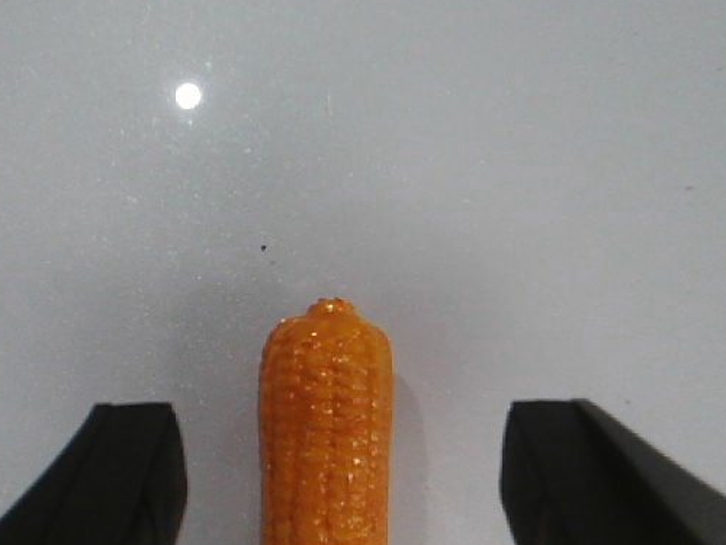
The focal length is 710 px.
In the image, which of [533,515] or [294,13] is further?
[294,13]

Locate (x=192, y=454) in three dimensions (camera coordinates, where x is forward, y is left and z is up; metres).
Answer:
(0.259, 0.062, -0.066)

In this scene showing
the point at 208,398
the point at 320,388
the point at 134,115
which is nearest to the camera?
the point at 320,388

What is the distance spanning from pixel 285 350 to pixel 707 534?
0.527 ft

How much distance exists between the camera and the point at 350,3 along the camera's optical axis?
0.987 feet

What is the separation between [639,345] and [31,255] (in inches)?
9.18

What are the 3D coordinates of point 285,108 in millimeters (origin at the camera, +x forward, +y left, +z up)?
(290, 32, 67)

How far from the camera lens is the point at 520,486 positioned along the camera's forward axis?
10.4cm

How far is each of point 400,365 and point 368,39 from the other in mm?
135

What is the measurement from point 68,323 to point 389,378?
128mm

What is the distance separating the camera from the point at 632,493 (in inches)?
3.45

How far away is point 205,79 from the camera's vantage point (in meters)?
0.293

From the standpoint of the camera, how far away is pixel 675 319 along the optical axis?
0.269 metres

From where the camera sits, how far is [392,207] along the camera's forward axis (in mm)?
280

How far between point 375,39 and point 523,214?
9.5 cm

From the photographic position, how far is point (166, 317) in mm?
270

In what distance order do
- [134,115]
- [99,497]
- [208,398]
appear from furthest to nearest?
[134,115]
[208,398]
[99,497]

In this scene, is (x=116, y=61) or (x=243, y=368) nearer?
(x=243, y=368)

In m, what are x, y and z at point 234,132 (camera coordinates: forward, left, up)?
(0.287, 0.052, 0.057)

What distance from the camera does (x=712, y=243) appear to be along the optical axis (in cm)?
27.5

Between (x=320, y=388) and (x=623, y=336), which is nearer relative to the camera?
(x=320, y=388)

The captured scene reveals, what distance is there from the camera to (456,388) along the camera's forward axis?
0.264 meters
